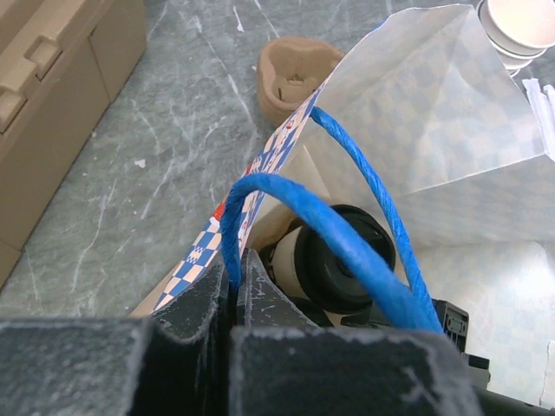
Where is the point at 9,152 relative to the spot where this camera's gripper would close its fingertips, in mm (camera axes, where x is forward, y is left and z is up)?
(132, 197, 62)

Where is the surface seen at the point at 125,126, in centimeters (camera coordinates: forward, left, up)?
(44.7, 18.6, 9.9)

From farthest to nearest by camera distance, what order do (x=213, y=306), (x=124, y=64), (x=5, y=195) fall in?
(x=124, y=64) > (x=5, y=195) > (x=213, y=306)

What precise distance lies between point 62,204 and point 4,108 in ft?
0.591

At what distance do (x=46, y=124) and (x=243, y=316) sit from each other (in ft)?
1.063

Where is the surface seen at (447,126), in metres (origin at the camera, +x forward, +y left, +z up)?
(0.231, -0.103, 0.049)

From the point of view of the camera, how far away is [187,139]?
45.8 cm

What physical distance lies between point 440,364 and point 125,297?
0.398 meters

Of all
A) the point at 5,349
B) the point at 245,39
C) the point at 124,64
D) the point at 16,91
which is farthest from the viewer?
the point at 245,39

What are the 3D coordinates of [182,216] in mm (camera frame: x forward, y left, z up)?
(423, 109, -9)

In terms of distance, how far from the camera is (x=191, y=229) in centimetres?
42.0

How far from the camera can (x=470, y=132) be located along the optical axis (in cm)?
22.7

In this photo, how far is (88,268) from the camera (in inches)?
15.11

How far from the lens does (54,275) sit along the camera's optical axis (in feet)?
1.228

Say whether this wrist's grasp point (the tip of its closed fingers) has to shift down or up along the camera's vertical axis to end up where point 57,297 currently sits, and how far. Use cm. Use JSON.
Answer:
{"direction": "down", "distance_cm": 7.3}

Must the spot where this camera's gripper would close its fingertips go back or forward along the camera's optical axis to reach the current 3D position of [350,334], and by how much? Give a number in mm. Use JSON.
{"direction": "back", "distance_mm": 114}

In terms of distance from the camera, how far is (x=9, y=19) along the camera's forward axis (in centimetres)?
24.0

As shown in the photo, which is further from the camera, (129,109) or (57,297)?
(129,109)

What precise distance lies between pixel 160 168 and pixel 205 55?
179 millimetres

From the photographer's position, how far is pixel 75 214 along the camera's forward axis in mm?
399

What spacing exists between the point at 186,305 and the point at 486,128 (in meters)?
0.206

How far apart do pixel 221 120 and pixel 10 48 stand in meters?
0.256

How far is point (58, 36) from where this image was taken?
0.865ft

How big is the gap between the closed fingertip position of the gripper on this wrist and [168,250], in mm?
281

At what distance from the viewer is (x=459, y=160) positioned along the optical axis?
24.1 cm

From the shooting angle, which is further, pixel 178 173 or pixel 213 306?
pixel 178 173

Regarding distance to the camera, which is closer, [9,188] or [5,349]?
[5,349]
